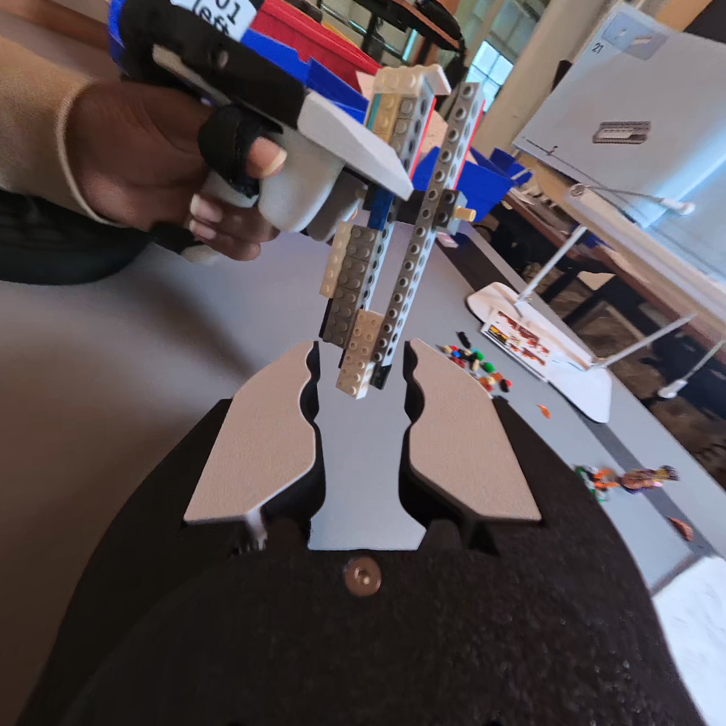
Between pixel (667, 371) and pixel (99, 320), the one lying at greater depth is pixel (667, 371).
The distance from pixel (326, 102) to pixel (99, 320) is 17.2 cm.
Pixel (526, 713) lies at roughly 3.7 cm from the camera.
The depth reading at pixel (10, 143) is 15.8 cm.
